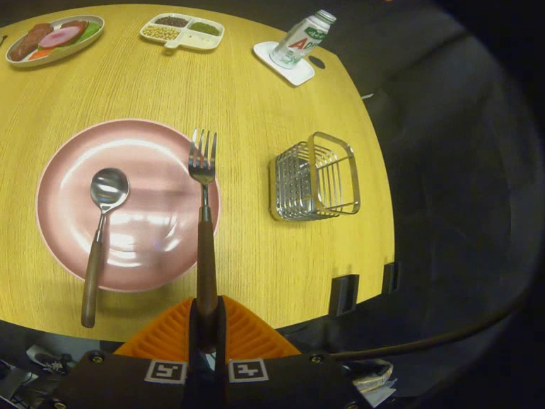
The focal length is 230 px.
Query: how far is it point (112, 74) to the spoon at (101, 228)
In meters, please. A rough figure will do.
Result: Roughly 0.27 m.
Query: What depth does the camera see the spoon at (101, 228) at in meters? A rough figure will do.
Result: Maybe 0.18 m.
Query: Find the distance between the pink plate at (71, 158) and the camera. In meters, please. A rough figure will do.
Result: Maybe 0.17 m.
Query: Who's closer to the camera, point (250, 317) or point (94, 310)?
Result: Point (250, 317), it seems.
Query: How much distance separates the camera from point (143, 226) in meters? A rough figure will do.
Result: The depth is 0.22 m.
Query: How far back from the lens is point (218, 230) in meters? A rough figure will do.
Result: I'd estimate 0.27 m.
Query: How far is it from point (143, 226) over to point (218, 230) in meters? A rough figure will do.
Result: Around 0.09 m, point to point.
Query: Give the depth of point (372, 110) relative to the camera. In meters, please. A rough figure will do.
Result: It's roughly 0.83 m from the lens.
